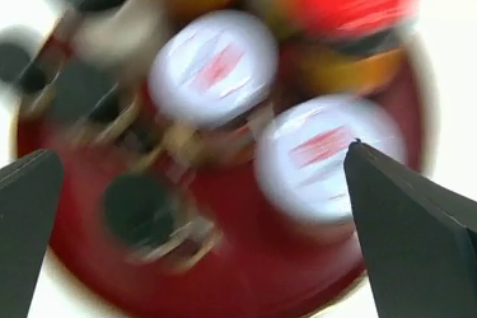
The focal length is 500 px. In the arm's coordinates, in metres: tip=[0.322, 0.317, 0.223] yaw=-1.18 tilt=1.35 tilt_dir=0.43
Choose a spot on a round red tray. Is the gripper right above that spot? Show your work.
Round red tray: at (265, 280)
Going straight down, the gripper lands at: (269, 261)
Offset right in the picture ≈ -0.004 m
Offset up in the picture ≈ -0.011 m
Picture right, in the arm's axes = (cos(yaw), sin(yaw)) = (cos(-1.18), sin(-1.18)) = (0.381, -0.925)
Picture up, in the arm's axes = (-sin(yaw), cos(yaw)) = (0.925, 0.381)
Move = offset right × picture right + offset up × picture up = -0.004 × (0.381, -0.925) + (-0.011) × (0.925, 0.381) = (-0.012, 0.000) m
Target = tip + move = (0.322, 0.317) + (-0.012, 0.000) = (0.310, 0.317) m
Length of the move = √((-0.012)² + 0.000²) = 0.012 m
Lined up (within 0.02 m)? 0.012 < 0.02, so yes
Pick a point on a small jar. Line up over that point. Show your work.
Small jar: at (302, 146)
Going straight down, the gripper lands at: (269, 261)
Offset right in the picture ≈ 0.028 m
Offset up in the picture ≈ 0.039 m
Picture right, in the arm's axes = (cos(yaw), sin(yaw)) = (cos(-1.18), sin(-1.18)) = (0.381, -0.925)
Picture up, in the arm's axes = (-sin(yaw), cos(yaw)) = (0.925, 0.381)
Move = offset right × picture right + offset up × picture up = 0.028 × (0.381, -0.925) + 0.039 × (0.925, 0.381) = (0.047, -0.011) m
Target = tip + move = (0.322, 0.317) + (0.047, -0.011) = (0.369, 0.306) m
Length of the move = √(0.047² + (-0.011)²) = 0.048 m
Already lined up (within 0.02 m)? 0.048 ≥ 0.02, so no
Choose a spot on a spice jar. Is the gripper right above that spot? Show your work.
Spice jar: at (211, 76)
Going straight down, the gripper lands at: (269, 261)
Offset right in the picture ≈ -0.018 m
Offset up in the picture ≈ 0.083 m
Picture right, in the arm's axes = (cos(yaw), sin(yaw)) = (cos(-1.18), sin(-1.18)) = (0.381, -0.925)
Picture up, in the arm's axes = (-sin(yaw), cos(yaw)) = (0.925, 0.381)
Move = offset right × picture right + offset up × picture up = -0.018 × (0.381, -0.925) + 0.083 × (0.925, 0.381) = (0.070, 0.048) m
Target = tip + move = (0.322, 0.317) + (0.070, 0.048) = (0.392, 0.365) m
Length of the move = √(0.070² + 0.048²) = 0.085 m
Lined up (within 0.02 m)? 0.085 ≥ 0.02, so no
